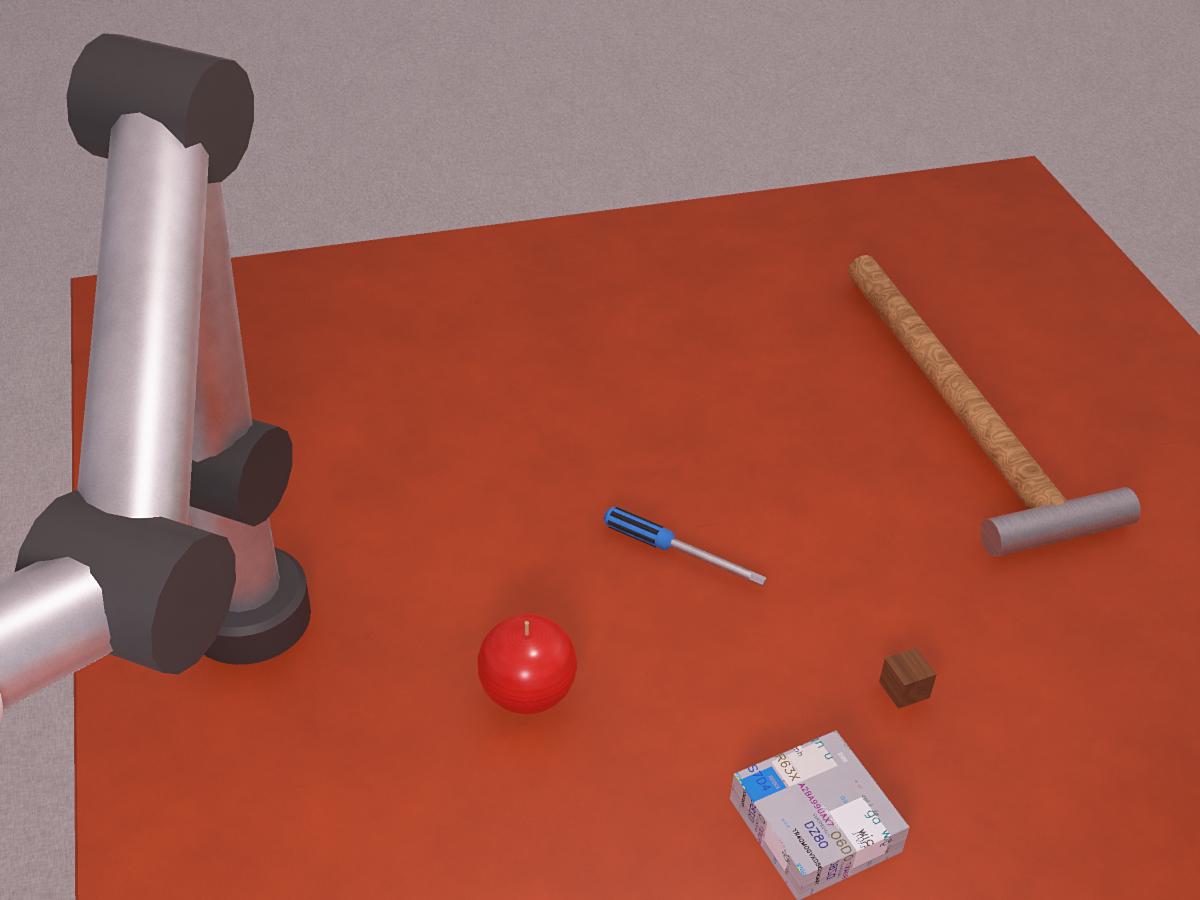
Distance from camera: which is greater, the block at column 907, row 678 or the hammer at column 994, row 437? Answer in a sentence.
The hammer is more distant.

When you look at this picture and think about how far things are from the camera, which would you say is nearer, the screwdriver at column 668, row 540 or the box at column 818, row 814? Answer in a sentence.
It's the box.

Checking: how far is the surface at column 1013, row 543 from my camera right now in cm? Roughly is fine. Tell me briefly.
Looks like 99 centimeters.

From this vantage point, how far off is the surface at column 150, row 752 in cm? Roughly is fine. Tell me briefly.
86 centimeters or so.

How far away does the surface at column 726, row 178 sit from the point where this was shot in cm? Roughly is fine. Tell me briefly.
Depth: 304 centimeters.

How much distance separates the camera from the surface at column 284, row 518 in cm? Roughly is fine. Tell me briefly.
About 101 centimeters.

